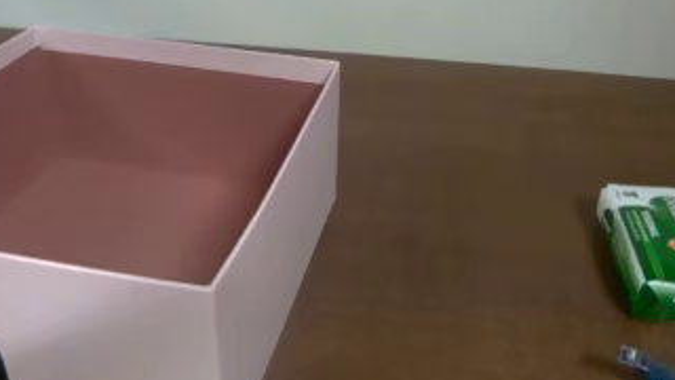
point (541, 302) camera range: 14.2 inches
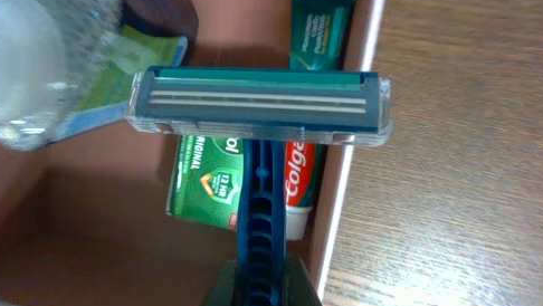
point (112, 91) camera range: 6.0 inches
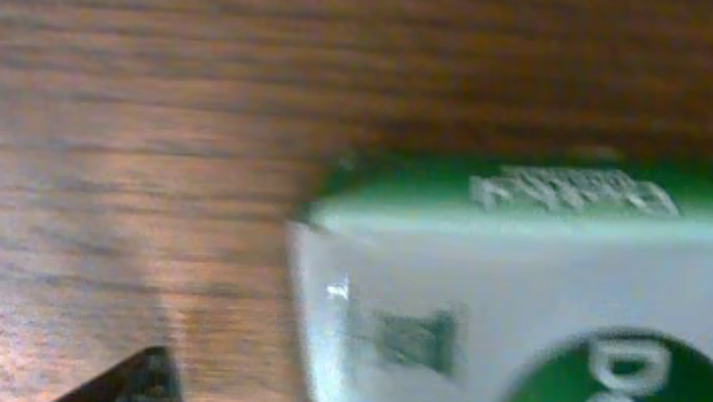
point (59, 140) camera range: 3.8 inches
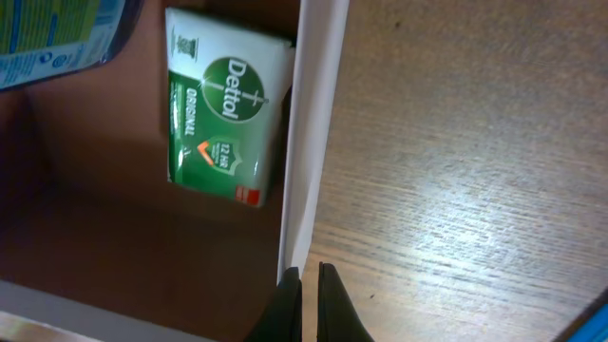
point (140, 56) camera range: 6.6 inches
